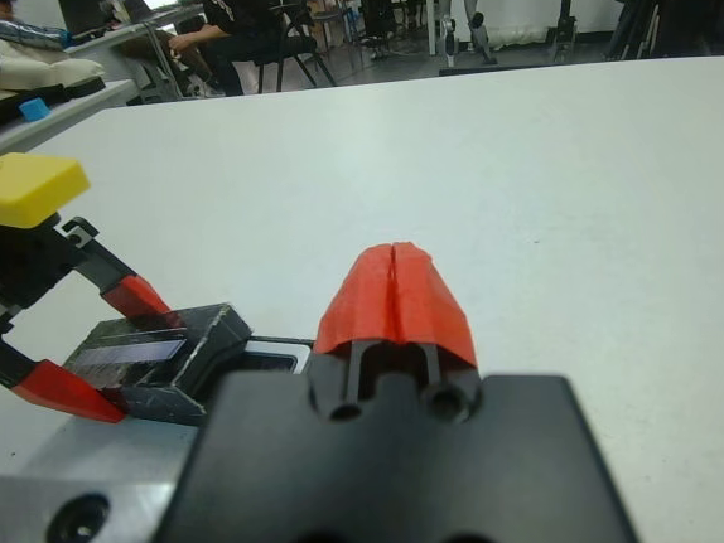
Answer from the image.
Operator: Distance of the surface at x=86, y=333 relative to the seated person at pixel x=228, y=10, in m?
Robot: 2.987m
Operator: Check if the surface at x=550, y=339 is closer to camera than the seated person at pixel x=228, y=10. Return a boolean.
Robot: True
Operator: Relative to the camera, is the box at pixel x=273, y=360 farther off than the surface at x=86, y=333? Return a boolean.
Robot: False
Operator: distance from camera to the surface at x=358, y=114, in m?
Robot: 0.536m
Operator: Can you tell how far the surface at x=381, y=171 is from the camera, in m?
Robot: 0.395m
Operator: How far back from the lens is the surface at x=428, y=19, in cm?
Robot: 354.2cm
